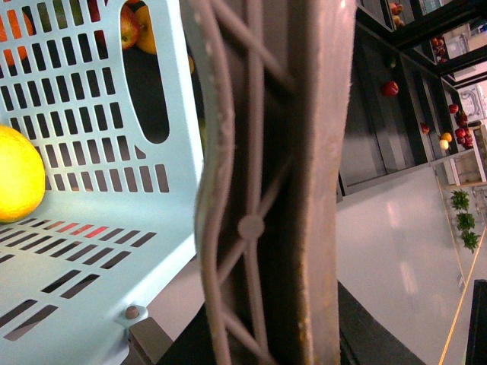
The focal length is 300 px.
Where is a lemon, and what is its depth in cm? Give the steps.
Pixel: (15, 176)
Edge pixels: (22, 135), (22, 218)
Apparent size = 218 - 135 = 83 px
Physical size ≈ 7.3 cm
Depth = focal length · physical size / apparent size = 300 · 7.3 / 83 = 26.4 cm
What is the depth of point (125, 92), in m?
0.241
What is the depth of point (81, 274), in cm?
19.7
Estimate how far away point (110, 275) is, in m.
0.192
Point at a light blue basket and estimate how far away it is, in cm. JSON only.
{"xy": [91, 251], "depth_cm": 22.1}
